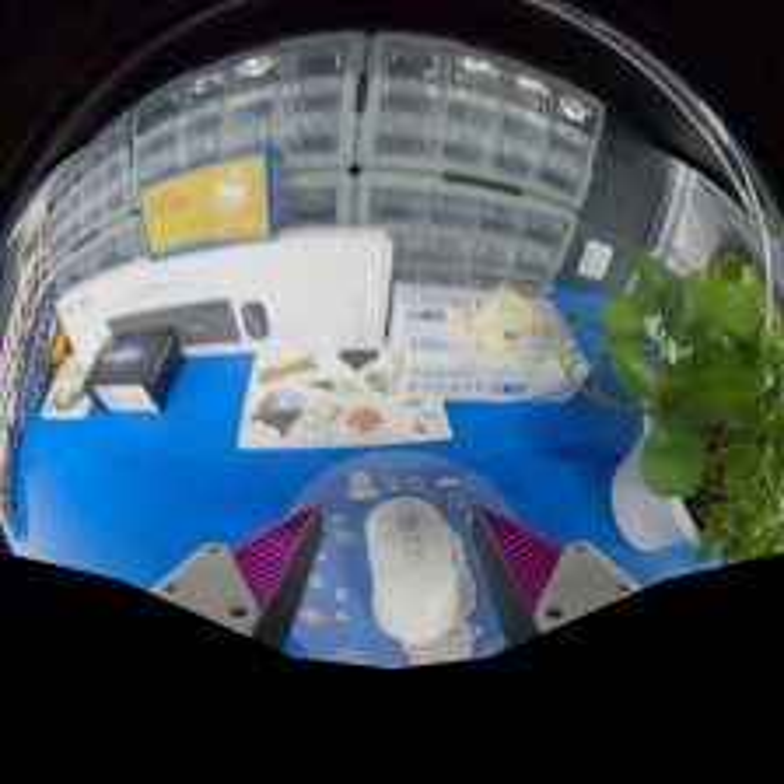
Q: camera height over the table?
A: It's 25.1cm up.
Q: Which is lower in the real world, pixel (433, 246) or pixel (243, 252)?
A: Pixel (433, 246) is lower.
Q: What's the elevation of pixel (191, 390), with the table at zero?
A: Its height is 0.0cm.
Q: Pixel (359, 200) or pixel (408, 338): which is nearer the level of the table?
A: It's pixel (408, 338).
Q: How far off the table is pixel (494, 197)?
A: It's 18.4cm up.
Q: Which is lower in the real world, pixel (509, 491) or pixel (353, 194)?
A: It's pixel (509, 491).
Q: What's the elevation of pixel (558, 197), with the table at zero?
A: It's 20.8cm up.
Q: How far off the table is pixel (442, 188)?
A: Its height is 18.4cm.
